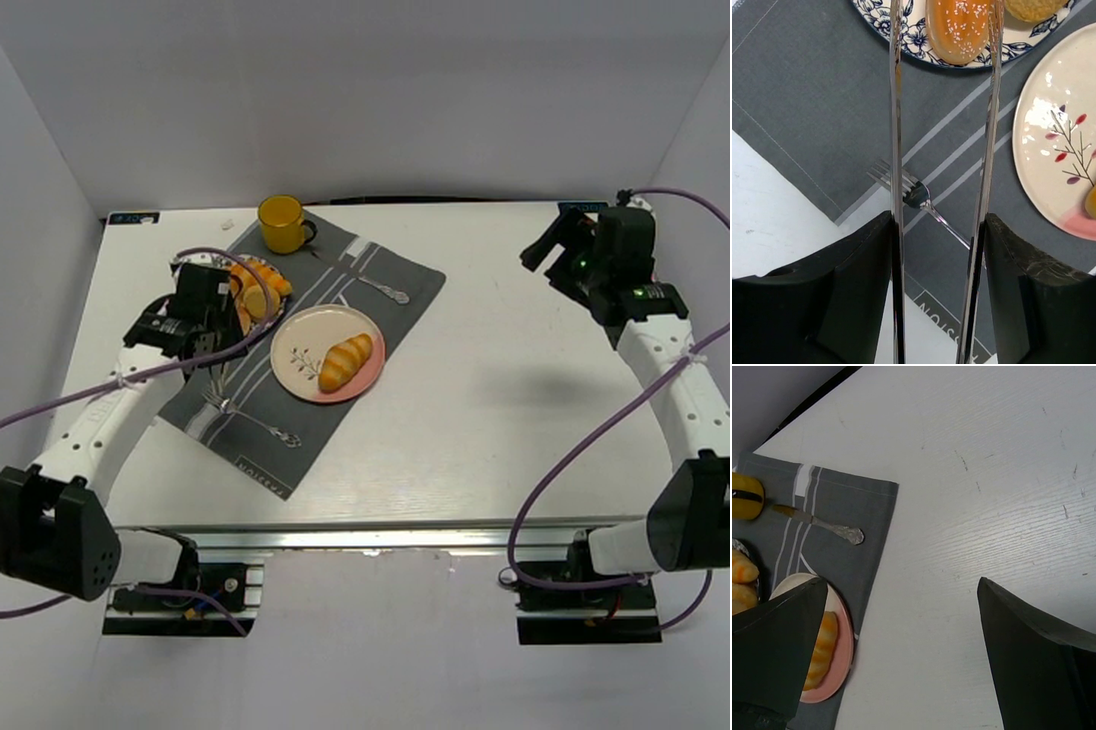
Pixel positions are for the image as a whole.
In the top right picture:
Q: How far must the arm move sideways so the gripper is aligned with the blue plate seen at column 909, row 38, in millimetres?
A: 31mm left
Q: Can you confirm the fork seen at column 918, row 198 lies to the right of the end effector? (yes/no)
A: no
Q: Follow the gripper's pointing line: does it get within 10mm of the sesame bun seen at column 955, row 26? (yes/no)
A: no
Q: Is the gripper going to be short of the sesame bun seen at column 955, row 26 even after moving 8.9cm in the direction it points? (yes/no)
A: yes
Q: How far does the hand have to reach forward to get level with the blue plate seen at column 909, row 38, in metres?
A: approx. 0.178m
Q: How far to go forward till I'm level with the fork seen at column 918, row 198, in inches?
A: approx. 3.6in
